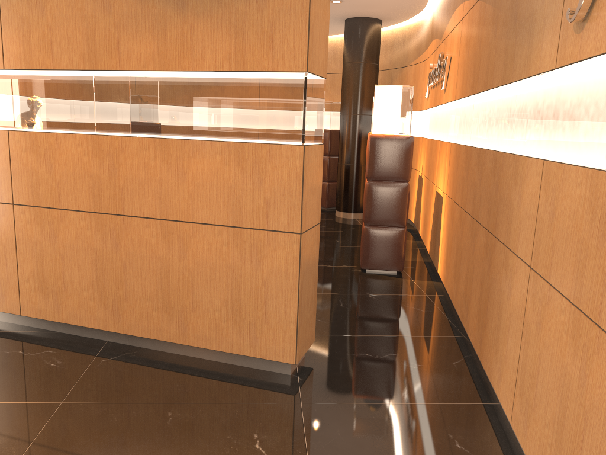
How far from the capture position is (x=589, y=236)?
1.89 metres

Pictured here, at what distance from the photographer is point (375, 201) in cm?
560

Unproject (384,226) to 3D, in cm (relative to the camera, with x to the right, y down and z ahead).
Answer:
(88, -2, 566)

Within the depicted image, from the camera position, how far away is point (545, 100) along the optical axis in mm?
2471

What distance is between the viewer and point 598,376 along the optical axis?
175 centimetres

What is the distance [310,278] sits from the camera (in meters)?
3.37

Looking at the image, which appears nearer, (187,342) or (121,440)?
(121,440)

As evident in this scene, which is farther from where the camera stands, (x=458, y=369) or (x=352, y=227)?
(x=352, y=227)

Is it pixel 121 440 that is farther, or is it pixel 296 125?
pixel 296 125

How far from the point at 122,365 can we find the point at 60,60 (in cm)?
201

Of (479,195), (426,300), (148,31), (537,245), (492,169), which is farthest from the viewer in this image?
(426,300)

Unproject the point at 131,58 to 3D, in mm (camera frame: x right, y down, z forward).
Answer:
(-1057, -1042, 3237)

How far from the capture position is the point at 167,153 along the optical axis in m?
3.27

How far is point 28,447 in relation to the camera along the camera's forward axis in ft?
8.23

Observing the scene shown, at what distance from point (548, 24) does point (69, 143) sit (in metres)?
2.92

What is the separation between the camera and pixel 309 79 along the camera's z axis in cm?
298

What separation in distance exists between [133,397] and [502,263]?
7.39 feet

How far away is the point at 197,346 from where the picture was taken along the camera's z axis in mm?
3451

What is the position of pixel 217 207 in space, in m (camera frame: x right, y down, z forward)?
(-0.53, -0.12, 3.23)

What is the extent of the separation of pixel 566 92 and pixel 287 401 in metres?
2.13

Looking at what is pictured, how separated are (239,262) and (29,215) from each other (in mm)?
1625

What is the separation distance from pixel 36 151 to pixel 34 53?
0.64 m

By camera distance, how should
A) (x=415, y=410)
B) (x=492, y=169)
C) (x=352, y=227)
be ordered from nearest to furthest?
(x=415, y=410)
(x=492, y=169)
(x=352, y=227)
